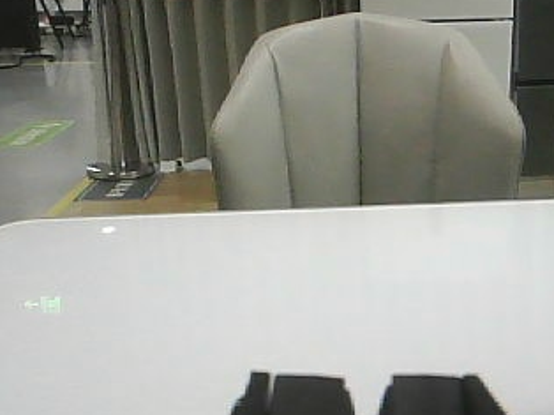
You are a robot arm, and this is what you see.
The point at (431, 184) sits 49.8 in from the camera.
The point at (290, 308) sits 26.9 in from the camera.
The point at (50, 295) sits 28.9 in from the camera.
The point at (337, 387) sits 4.3 in from the camera.
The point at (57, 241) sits 34.3 in from the camera.
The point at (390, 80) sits 50.3 in from the camera.
